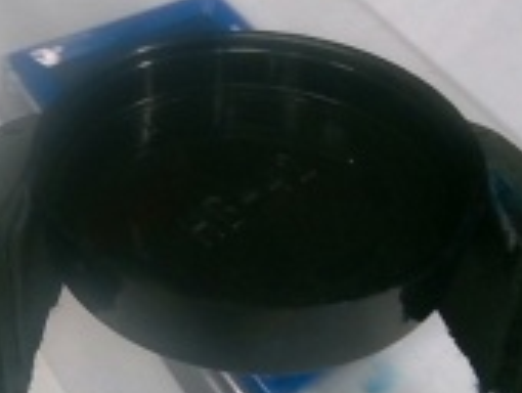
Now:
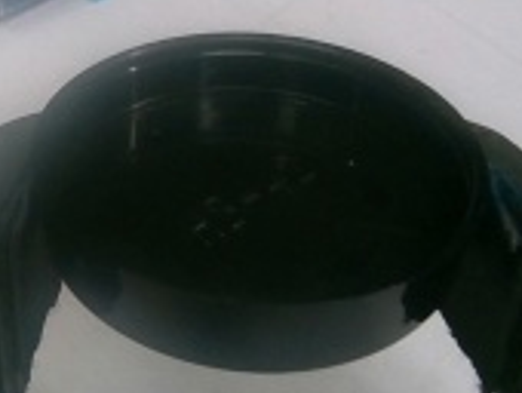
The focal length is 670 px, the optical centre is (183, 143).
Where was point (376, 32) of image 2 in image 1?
out of view
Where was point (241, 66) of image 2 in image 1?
moved
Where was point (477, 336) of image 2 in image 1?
on the gripper
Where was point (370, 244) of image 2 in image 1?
on the gripper
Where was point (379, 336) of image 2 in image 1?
on the gripper
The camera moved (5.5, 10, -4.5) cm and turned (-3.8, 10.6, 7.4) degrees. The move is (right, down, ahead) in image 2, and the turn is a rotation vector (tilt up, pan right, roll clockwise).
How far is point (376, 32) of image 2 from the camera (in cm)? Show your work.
In image 1: out of view, so can't triangulate
Estimated depth ~ 26.1 cm
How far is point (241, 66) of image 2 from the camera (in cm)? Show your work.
In image 1: it moved, so can't triangulate
Estimated depth ~ 12.3 cm
